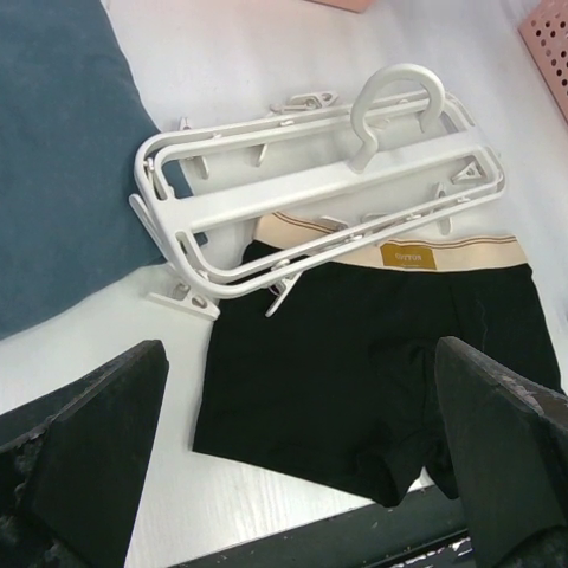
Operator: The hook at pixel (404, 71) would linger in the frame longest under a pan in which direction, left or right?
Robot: right
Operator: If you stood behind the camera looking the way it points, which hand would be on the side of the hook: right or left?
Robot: right
